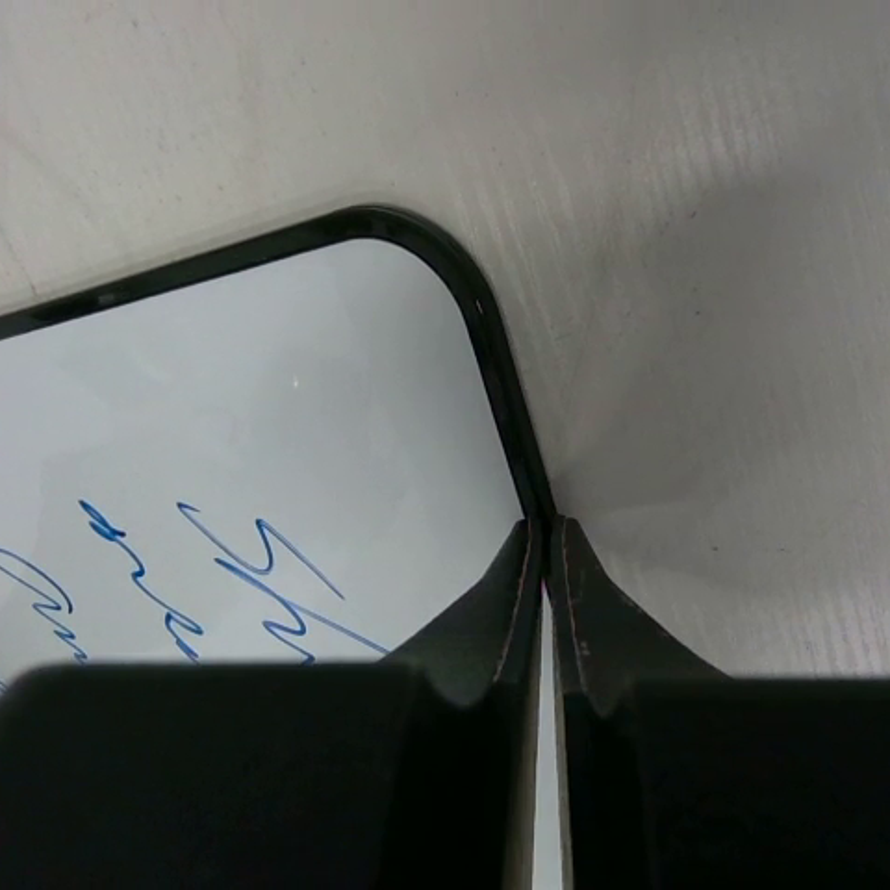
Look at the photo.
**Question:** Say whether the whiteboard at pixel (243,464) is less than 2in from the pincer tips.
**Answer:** no

